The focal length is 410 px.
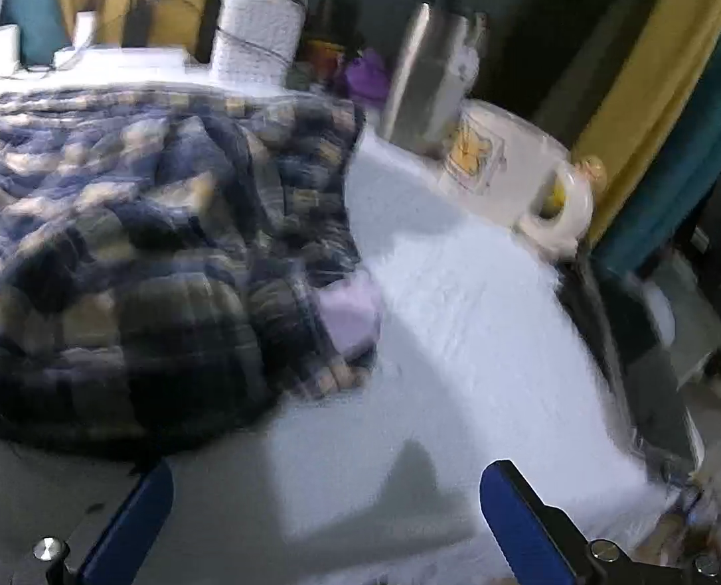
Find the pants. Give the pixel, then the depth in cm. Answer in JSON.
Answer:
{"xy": [79, 250], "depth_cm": 10.9}

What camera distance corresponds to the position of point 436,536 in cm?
11.6

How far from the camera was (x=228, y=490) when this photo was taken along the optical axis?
0.104 meters

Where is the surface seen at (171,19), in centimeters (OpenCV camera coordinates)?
(-24.9, -40.0, 44.0)

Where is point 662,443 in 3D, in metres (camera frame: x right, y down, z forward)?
(0.170, 0.074, 0.170)

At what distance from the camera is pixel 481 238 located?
293 mm

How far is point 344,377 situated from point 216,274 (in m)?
0.054

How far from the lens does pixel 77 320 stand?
9.9cm

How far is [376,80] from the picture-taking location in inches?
17.48

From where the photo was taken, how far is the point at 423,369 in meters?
0.171

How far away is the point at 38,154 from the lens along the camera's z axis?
17.5 cm

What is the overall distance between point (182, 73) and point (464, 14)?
0.352 metres

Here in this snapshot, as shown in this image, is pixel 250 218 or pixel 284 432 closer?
pixel 284 432

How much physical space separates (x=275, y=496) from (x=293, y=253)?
0.363 feet

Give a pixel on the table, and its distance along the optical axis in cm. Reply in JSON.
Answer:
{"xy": [464, 329], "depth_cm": 20.1}

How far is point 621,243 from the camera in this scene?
2.190ft

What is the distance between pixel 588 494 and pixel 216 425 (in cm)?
15.9

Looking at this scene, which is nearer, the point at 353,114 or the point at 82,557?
the point at 82,557

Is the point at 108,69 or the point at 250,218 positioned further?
the point at 108,69
